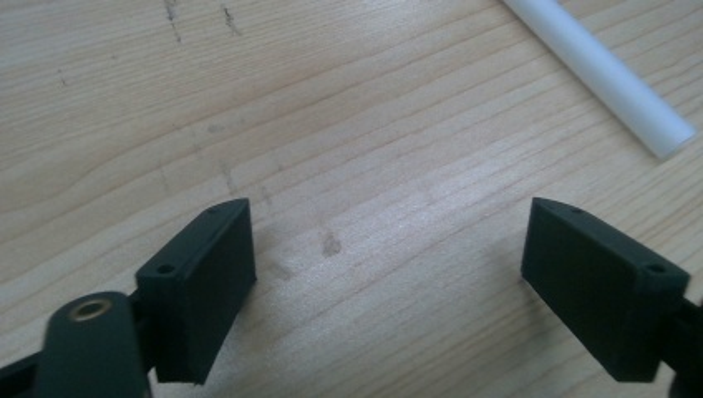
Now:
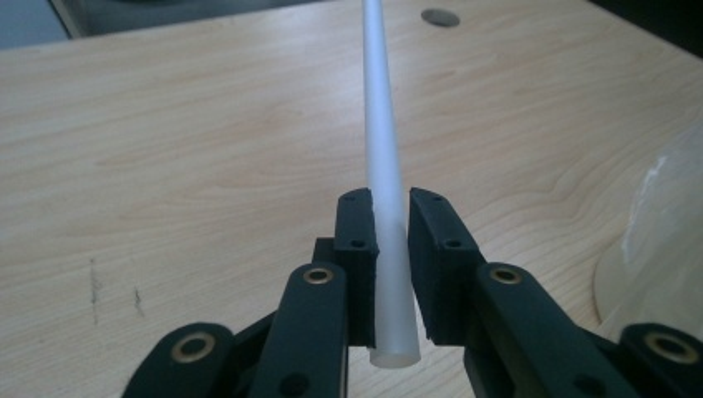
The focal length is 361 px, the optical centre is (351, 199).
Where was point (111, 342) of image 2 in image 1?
[204, 61]
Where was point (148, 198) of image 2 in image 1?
out of view
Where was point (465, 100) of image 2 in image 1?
out of view
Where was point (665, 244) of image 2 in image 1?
out of view
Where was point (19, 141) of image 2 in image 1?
out of view
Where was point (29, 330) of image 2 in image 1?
[95, 46]
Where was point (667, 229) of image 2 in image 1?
out of view
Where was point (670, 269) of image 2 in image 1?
out of view
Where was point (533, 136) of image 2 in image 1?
out of view
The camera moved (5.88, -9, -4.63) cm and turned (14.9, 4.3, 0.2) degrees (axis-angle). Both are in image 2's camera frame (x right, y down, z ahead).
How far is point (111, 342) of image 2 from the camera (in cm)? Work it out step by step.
Match in image 1: (204, 61)
Lens distortion: small
Corrected for the turn = (204, 61) rotated by (-14.9, -4.3, -0.2) degrees = (181, 159)
Shift in y = 159 − 342 = -183 px
Pixels from centre = 159 − 199 = -40 px
Depth = (focal length × move down − pixels from centre × move ahead) ÷ shift = (361 × (-9) − (-40) × (-4.63)) ÷ (-183) = (-3249 − 185.2) ÷ (-183) = -3434.2 ÷ (-183) = 18.8 cm
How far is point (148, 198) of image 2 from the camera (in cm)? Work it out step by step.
Match in image 1: out of view, so can't triangulate
Estimated depth ≈ 24.1 cm
